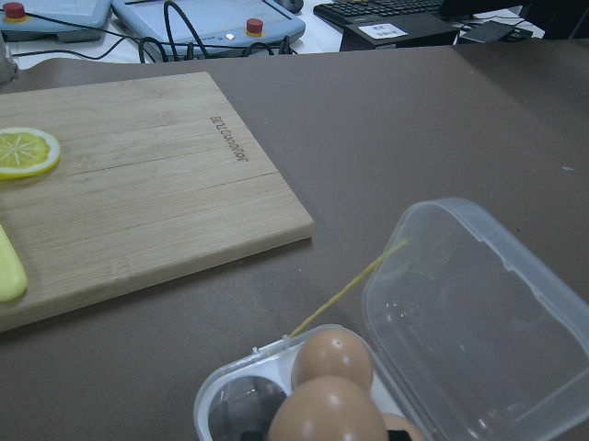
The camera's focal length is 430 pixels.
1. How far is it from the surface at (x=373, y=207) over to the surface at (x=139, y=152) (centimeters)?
about 20.4 cm
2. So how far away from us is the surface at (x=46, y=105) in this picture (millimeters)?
about 382 mm
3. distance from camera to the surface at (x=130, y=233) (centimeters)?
about 29.4 cm
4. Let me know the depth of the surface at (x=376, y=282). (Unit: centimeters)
about 23.3 cm
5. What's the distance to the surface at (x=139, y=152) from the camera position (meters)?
about 0.355 m
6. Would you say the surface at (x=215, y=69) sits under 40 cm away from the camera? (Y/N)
N
